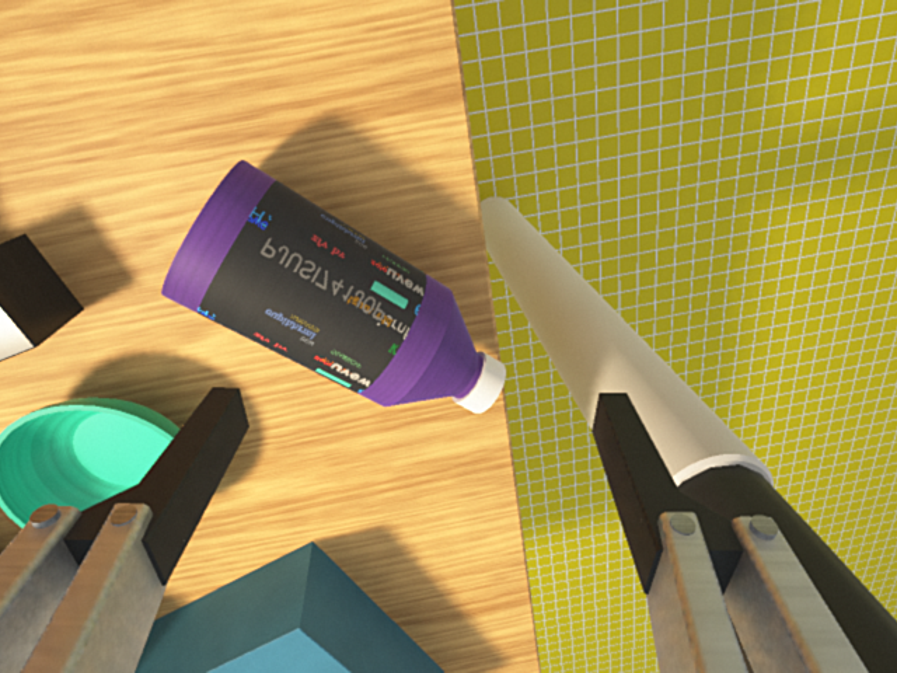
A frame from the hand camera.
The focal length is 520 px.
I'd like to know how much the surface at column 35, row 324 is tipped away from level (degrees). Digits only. 90
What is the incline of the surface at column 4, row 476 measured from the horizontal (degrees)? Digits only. 74
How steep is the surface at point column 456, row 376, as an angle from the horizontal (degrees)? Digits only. 36
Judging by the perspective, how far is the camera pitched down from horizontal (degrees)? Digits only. 63
